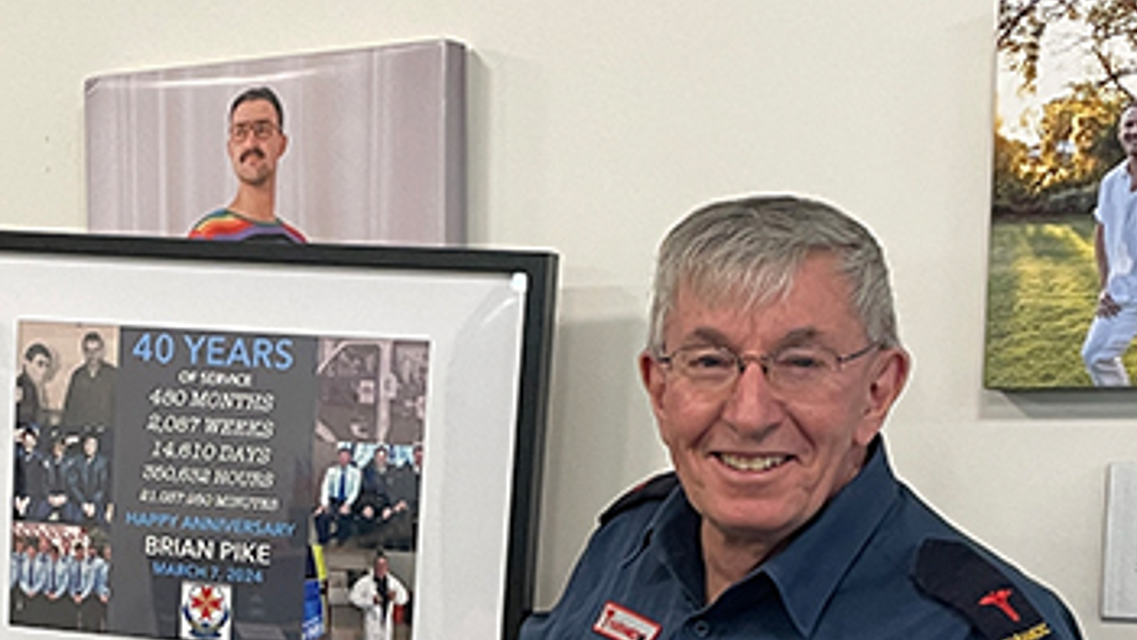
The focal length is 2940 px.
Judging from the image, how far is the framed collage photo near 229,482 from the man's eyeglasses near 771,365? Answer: 0.50 m.
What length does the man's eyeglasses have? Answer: 0.16 m.
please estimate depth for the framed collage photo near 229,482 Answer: 2.35 m.
